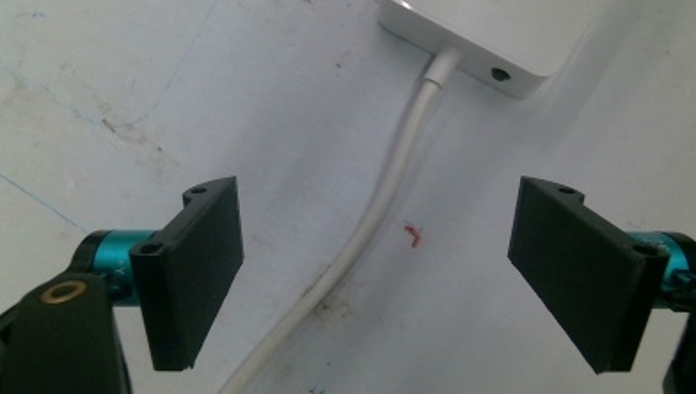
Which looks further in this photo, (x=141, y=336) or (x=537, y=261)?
(x=141, y=336)

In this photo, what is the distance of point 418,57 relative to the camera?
192 millimetres

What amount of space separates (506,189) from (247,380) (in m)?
0.160

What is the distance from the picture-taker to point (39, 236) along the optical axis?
20.9 cm

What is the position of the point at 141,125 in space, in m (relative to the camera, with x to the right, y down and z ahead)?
(-0.112, -0.039, 0.205)

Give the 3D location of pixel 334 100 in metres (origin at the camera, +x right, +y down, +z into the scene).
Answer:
(-0.007, -0.049, 0.196)

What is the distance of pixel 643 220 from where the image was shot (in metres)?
0.180

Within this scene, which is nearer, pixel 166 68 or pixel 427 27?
pixel 427 27

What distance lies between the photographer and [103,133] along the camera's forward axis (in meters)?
0.207

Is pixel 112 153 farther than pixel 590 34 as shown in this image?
Yes

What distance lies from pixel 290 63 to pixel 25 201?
0.166m

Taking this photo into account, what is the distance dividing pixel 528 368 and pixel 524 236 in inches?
4.07

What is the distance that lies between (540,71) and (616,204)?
2.98 inches

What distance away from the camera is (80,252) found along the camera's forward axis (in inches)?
3.13

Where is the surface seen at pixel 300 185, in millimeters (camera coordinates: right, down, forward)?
(-24, -6, 196)

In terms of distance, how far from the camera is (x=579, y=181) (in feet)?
0.600

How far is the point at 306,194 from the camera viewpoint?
0.641 feet

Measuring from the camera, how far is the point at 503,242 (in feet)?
0.609

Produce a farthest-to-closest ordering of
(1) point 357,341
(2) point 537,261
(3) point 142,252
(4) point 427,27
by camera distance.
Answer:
(1) point 357,341 → (4) point 427,27 → (2) point 537,261 → (3) point 142,252

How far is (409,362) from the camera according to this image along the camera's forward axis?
7.39 inches

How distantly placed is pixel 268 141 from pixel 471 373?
0.152m

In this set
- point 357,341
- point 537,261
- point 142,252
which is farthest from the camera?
point 357,341

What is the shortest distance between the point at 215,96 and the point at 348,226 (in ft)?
0.321
